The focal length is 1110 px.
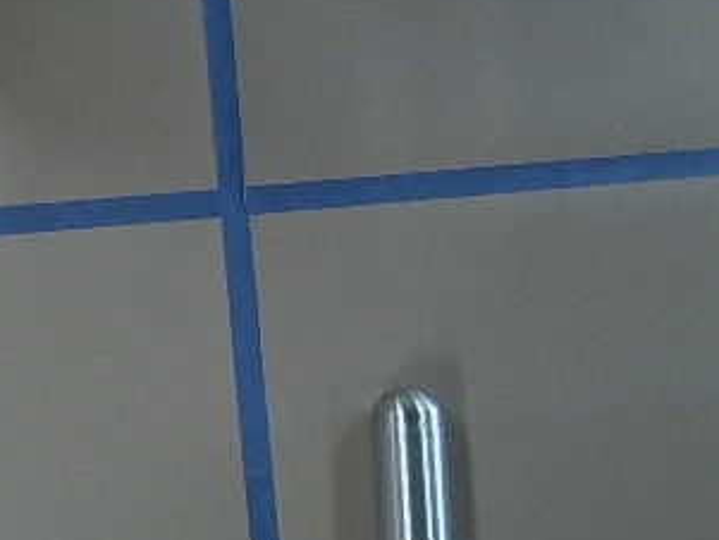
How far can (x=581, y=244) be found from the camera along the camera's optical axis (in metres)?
0.40

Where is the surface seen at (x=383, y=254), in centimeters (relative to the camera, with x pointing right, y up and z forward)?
(0.8, 0.5, 39.2)

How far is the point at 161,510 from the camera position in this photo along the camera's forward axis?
36.8 cm

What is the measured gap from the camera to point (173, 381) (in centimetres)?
37.4

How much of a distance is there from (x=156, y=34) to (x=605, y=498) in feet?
0.73

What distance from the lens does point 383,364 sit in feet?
1.27

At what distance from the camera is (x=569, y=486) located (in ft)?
1.29

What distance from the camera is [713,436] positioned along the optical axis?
40.3 cm

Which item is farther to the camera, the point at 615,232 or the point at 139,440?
the point at 615,232

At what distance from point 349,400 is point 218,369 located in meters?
0.05

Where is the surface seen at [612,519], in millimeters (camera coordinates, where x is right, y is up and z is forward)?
(87, -87, 394)

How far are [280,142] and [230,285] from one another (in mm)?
53

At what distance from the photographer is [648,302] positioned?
40.5 cm

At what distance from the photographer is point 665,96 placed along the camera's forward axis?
415 millimetres

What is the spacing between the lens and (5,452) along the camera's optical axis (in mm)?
362

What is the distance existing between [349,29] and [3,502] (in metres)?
0.20

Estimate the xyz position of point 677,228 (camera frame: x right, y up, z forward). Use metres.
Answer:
(0.110, 0.014, 0.410)

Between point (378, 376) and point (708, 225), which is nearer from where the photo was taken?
point (378, 376)

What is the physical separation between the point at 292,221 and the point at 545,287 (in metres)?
0.09

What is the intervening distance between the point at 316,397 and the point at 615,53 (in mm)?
161
